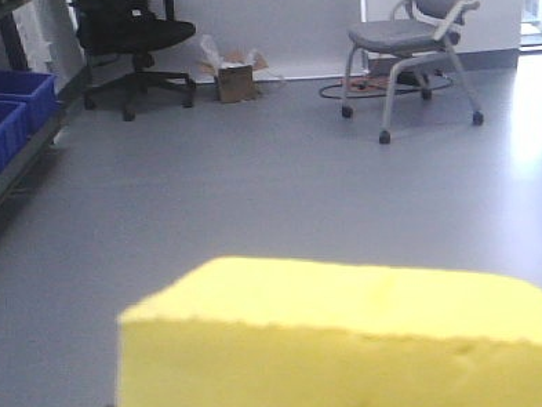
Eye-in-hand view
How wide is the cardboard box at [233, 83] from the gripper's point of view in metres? 0.197 m.
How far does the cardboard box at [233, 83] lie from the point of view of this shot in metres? 3.782 m.
